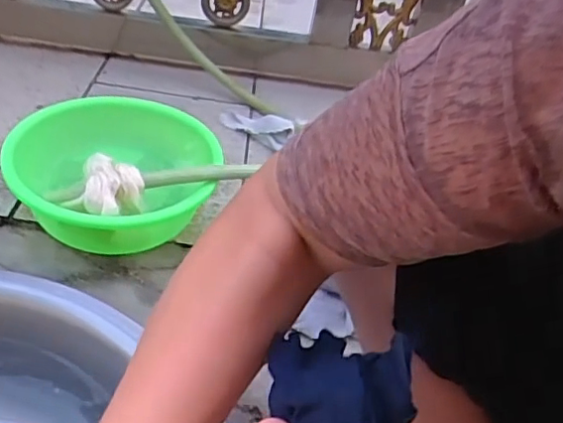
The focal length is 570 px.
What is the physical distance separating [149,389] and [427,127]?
0.544ft

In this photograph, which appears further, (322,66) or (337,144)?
(322,66)

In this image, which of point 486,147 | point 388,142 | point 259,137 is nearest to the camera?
point 486,147

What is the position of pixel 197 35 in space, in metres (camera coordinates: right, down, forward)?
(-0.178, -0.375, 1.198)

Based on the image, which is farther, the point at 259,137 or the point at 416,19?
the point at 416,19

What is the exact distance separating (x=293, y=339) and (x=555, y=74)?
18.8 centimetres

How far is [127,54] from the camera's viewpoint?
1.229 meters

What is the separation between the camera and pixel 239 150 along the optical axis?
1.013 metres

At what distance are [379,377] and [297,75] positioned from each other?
1024mm

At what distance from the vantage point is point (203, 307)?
0.277 meters

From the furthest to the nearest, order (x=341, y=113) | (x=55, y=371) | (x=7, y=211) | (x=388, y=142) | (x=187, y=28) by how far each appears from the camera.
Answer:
(x=187, y=28), (x=7, y=211), (x=55, y=371), (x=341, y=113), (x=388, y=142)

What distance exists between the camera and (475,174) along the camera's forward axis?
0.709ft

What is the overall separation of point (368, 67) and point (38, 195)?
0.783 m

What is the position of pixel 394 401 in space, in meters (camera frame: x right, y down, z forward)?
(0.051, 0.086, 0.269)

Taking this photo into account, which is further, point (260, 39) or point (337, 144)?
point (260, 39)

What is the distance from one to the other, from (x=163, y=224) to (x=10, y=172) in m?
0.205

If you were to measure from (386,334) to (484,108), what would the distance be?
0.188 metres

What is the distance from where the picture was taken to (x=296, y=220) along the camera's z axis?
0.930 feet

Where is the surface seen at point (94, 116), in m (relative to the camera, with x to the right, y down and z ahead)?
(-0.283, -0.143, 0.843)

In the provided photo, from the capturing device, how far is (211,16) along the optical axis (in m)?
1.203

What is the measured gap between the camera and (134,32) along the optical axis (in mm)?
1194

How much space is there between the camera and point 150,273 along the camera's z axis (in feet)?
2.385

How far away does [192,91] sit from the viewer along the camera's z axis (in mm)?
1150
